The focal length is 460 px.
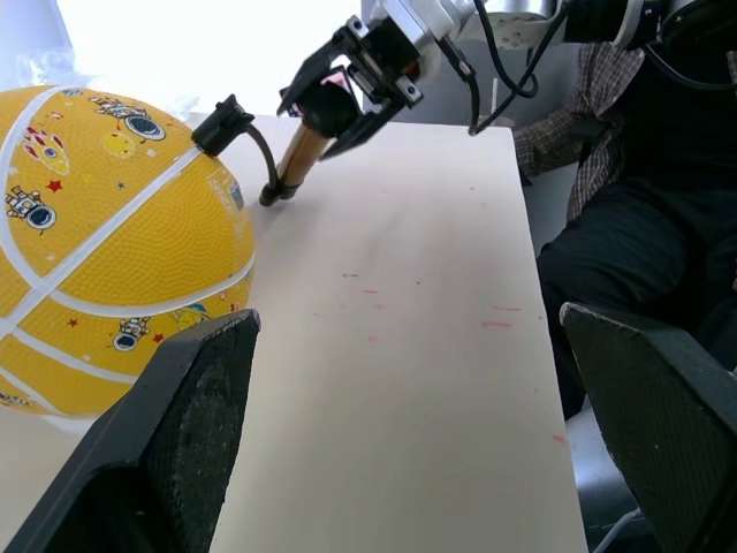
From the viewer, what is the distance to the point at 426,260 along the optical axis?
0.40m

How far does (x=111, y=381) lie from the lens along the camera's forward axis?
0.20 metres

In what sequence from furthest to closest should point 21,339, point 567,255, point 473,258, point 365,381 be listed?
1. point 567,255
2. point 473,258
3. point 365,381
4. point 21,339

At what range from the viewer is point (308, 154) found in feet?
1.30

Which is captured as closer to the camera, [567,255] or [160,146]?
[160,146]

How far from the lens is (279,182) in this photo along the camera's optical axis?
43.7 centimetres

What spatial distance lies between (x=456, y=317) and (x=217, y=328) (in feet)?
0.89

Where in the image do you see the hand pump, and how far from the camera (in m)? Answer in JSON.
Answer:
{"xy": [302, 158], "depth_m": 0.401}

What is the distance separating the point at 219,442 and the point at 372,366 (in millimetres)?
223

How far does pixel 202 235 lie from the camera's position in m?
0.21

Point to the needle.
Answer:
(227, 123)

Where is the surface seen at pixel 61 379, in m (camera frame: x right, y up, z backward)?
(-0.134, -0.044, -0.192)

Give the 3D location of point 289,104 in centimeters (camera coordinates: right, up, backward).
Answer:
(-6.0, 12.8, -33.3)

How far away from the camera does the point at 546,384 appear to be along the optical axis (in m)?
0.28

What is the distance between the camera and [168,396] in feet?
0.20

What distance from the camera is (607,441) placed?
85 mm

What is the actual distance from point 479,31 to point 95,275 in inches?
12.12

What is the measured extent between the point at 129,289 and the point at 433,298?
223 millimetres

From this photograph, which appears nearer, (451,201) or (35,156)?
(35,156)
